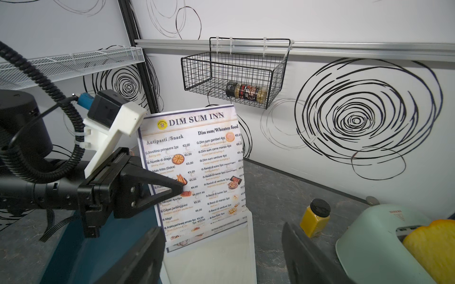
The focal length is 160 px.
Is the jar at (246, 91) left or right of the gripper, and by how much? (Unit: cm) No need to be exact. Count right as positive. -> 6
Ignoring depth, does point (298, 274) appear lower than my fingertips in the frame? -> yes
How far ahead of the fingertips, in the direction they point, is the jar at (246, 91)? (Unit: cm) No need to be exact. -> 36
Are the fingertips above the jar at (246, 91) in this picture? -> no
